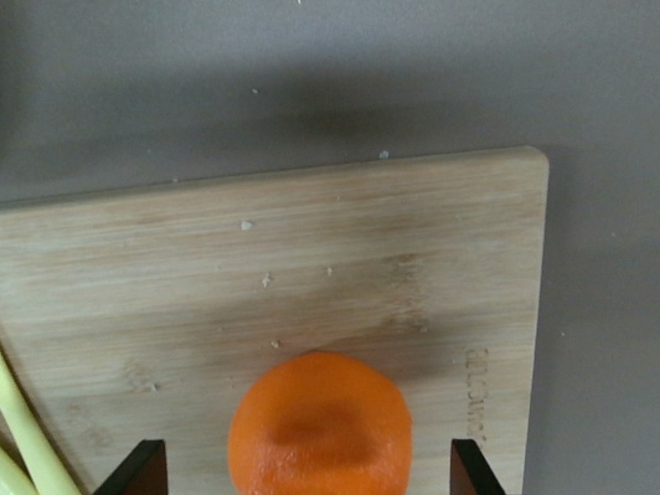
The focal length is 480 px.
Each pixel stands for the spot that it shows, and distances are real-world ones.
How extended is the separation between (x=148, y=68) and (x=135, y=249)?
68 millimetres

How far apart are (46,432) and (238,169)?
0.533ft

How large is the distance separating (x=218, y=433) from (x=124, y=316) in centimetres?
7.4

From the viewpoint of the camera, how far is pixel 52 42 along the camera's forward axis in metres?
0.174

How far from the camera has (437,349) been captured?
8.23 inches

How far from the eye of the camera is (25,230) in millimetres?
188

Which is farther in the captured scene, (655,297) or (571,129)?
(655,297)

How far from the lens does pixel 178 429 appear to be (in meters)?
0.230

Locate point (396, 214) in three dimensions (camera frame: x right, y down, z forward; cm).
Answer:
(2.5, -1.3, 18.4)

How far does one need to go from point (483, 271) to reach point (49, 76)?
0.590ft

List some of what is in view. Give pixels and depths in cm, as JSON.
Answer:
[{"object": "orange", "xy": [319, 447], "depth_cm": 16.7}]

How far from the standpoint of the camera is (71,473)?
242 millimetres

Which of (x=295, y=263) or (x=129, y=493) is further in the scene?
(x=295, y=263)

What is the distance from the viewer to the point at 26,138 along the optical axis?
0.187 metres

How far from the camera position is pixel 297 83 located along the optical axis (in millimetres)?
179

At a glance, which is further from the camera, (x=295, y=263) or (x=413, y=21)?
(x=295, y=263)

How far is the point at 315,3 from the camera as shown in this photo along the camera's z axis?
168mm

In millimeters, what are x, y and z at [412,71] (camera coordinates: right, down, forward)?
(30, -64, 176)
